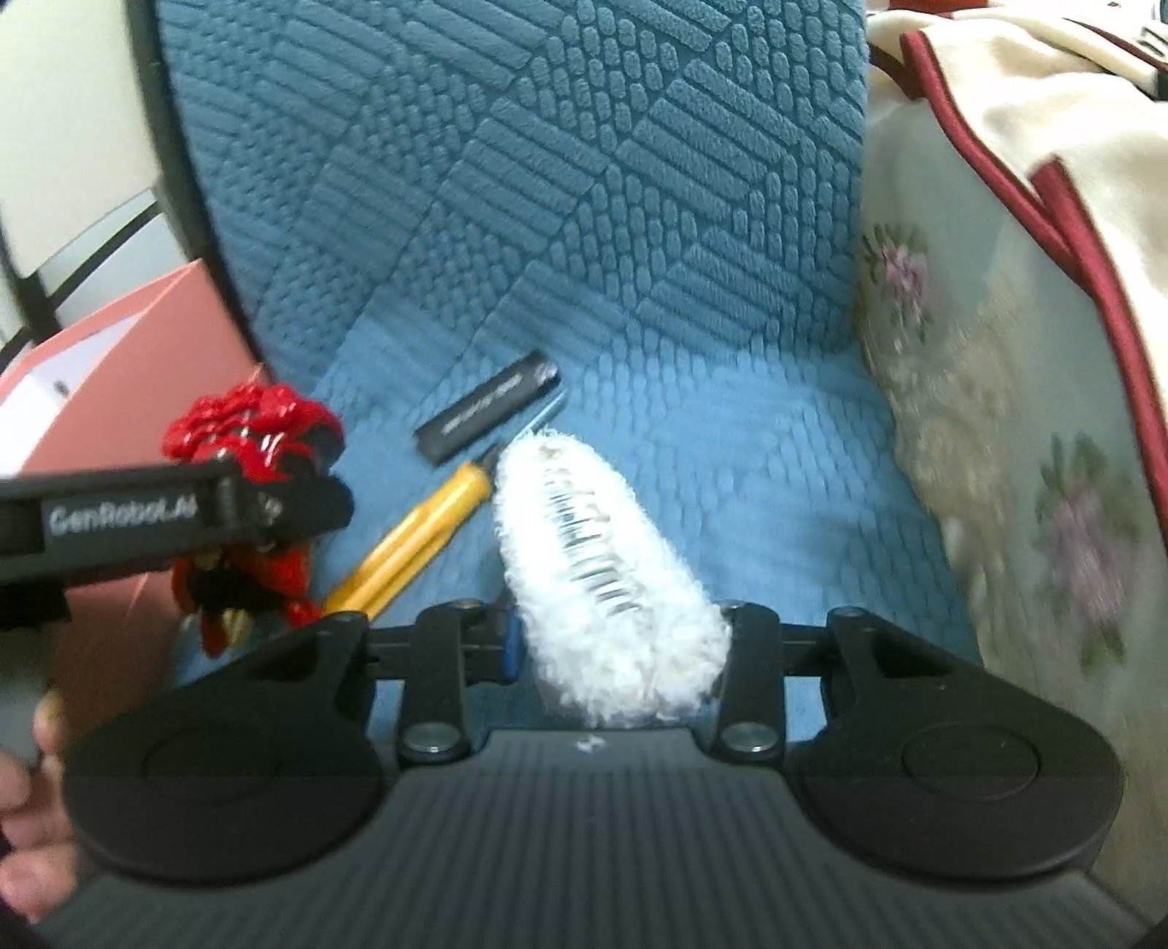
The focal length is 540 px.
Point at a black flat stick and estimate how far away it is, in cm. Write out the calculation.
Pixel: (490, 417)
Endpoints: (419, 452), (553, 362)
Size in pixels = sqrt((553 - 419)^2 + (452 - 362)^2) = 161 px
Actual size ≈ 8.9 cm
Depth = focal length * actual size / size in pixels = 540 * 8.9 / 161 = 29.9 cm
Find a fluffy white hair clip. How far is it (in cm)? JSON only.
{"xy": [599, 563], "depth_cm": 11.2}
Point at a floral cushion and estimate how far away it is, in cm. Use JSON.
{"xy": [1023, 475], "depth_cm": 15.6}
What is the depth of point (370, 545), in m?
0.246
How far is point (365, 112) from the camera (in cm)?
21.8
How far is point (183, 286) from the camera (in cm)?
24.4
